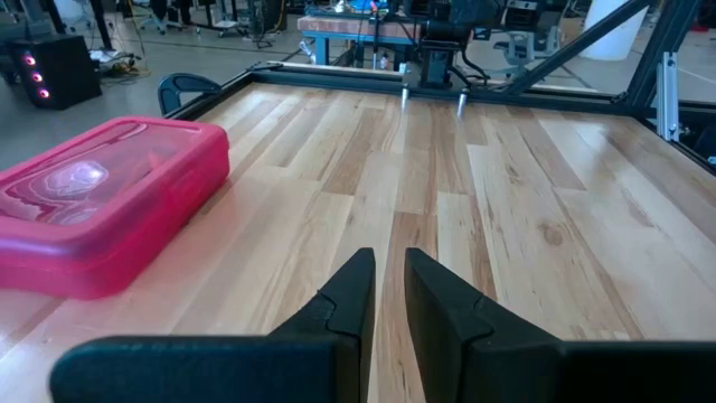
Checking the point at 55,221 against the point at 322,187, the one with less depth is the point at 55,221.
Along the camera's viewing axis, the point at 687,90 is 29.2 inches out.
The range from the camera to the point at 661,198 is 16.3 inches.
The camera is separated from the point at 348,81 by 28.1 inches.
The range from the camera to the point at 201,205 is 14.2 inches.
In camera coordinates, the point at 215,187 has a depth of 15.1 inches.
